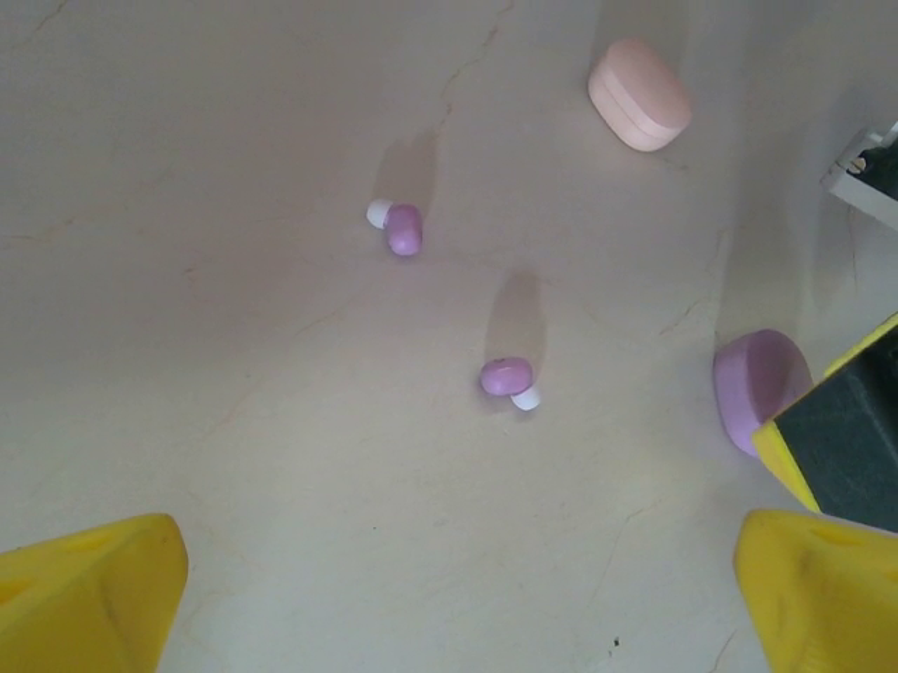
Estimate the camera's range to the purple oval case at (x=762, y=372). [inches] Roughly 9.8 inches
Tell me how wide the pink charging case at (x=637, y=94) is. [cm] Roughly 5.6 centimeters
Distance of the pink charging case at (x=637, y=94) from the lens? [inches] Roughly 11.0 inches
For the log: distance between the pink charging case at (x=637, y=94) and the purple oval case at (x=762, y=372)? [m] Roughly 0.151 meters
